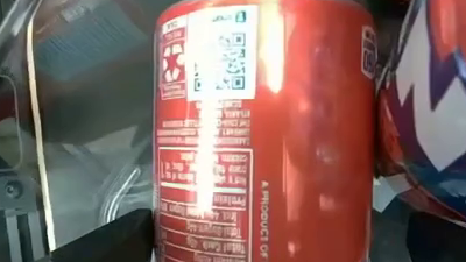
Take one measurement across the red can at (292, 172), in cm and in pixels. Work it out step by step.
Actual size ≈ 5.3 cm
Opposite edges: (155, 171), (371, 173)
Size in pixels = √((371 - 155)² + (173 - 171)²) = 216 px
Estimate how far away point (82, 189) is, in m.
0.132
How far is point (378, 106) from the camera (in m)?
0.093
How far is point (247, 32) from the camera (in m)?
0.081
